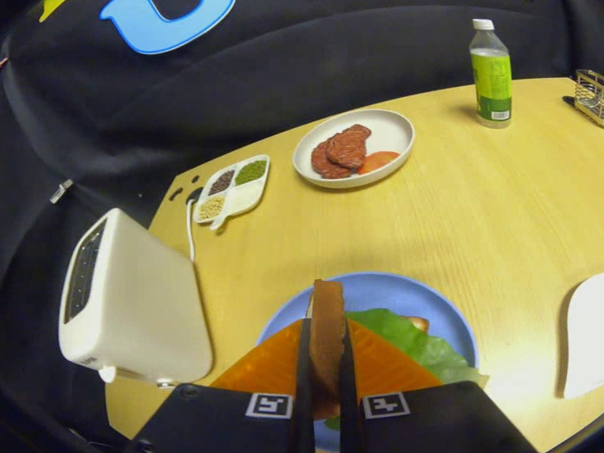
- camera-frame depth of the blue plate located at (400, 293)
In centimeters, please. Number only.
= 23.8
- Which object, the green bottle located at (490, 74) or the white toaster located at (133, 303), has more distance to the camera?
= green bottle
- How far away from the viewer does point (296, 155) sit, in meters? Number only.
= 0.452
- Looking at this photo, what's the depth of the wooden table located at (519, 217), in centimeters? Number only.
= 23.5
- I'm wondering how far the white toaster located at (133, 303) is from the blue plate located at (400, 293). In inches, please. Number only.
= 10.1
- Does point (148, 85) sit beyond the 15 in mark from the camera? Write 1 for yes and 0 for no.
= 1
